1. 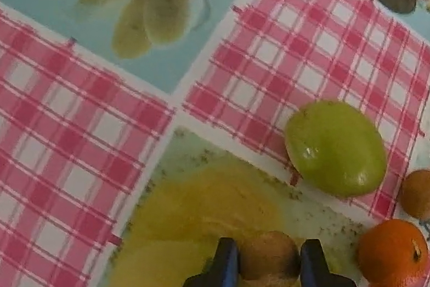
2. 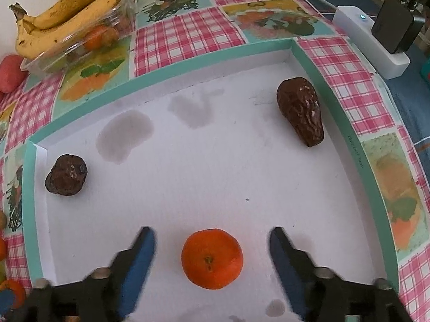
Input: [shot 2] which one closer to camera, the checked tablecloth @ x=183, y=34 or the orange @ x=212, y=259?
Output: The orange
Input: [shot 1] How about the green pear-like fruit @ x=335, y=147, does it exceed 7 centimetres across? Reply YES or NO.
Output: NO
